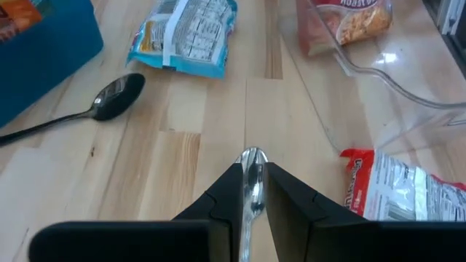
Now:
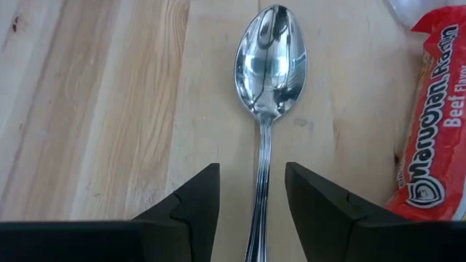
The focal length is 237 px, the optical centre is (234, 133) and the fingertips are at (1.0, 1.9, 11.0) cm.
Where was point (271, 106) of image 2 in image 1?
[250, 211]
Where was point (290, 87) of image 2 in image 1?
[259, 202]
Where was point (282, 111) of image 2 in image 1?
[255, 214]
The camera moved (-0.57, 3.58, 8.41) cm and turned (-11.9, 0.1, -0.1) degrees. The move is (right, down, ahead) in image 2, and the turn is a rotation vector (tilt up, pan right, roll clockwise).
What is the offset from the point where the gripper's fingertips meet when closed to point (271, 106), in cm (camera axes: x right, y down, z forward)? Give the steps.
In image 1: (250, 211)
Lens distortion: small
With the camera's turn undone = (250, 211) rotated by (11.9, -0.1, 0.1) degrees = (249, 159)
Shift in y = 159 - 106 = 53 px
Pixels from centre = 159 - 133 = 26 px
Depth = (focal length × move down - pixels from centre × move ahead) / shift = (237 × 3.58 - 26 × 8.41) / 53 = (848.46 - 218.66) / 53 = 629.8 / 53 = 11.9 cm
Right of the camera = (x - centre x) × depth / focal length = (271 - 234) × 11.9 / 237 = 1.9 cm
Down from the camera = (y - centre y) × depth / focal length = (106 - 133) × 11.9 / 237 = -1.4 cm
Offset = (right, down, depth) - fingertips = (1.9, -1.4, 11.9) - (1.0, 1.9, 11.0) = (0.9, -3.3, 0.9) cm
Between the fingers? no
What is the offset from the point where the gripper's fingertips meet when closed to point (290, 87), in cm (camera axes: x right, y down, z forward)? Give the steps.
In image 1: (259, 202)
Lens distortion: small
With the camera's turn undone = (259, 202) rotated by (11.9, -0.1, 0.1) degrees = (258, 151)
Shift in y = 151 - 87 = 64 px
Pixels from centre = 151 - 133 = 18 px
Depth = (focal length × move down - pixels from centre × move ahead) / shift = (237 × 3.58 - 18 × 8.41) / 64 = (848.46 - 151.38) / 64 = 697.08 / 64 = 10.9 cm
Right of the camera = (x - centre x) × depth / focal length = (290 - 234) × 10.9 / 237 = 2.6 cm
Down from the camera = (y - centre y) × depth / focal length = (87 - 133) × 10.9 / 237 = -2.1 cm
Offset = (right, down, depth) - fingertips = (2.6, -2.1, 10.9) - (1.0, 1.9, 11.0) = (1.6, -4.0, -0.1) cm
Between the fingers? no
